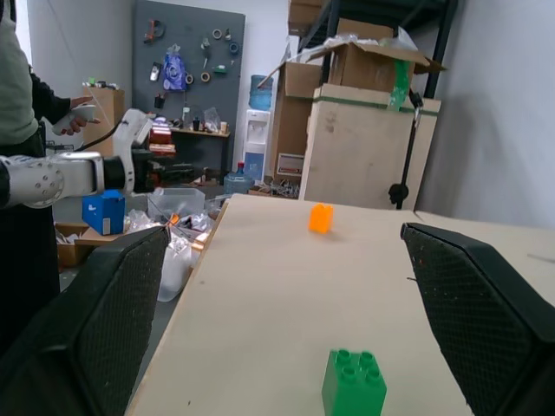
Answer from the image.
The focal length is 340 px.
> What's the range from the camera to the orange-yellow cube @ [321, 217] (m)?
0.571 metres
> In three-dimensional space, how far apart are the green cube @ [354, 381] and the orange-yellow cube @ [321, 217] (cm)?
37.3 centimetres
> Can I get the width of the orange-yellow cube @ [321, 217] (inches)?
1.5 inches
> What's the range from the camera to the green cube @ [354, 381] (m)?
0.211 metres
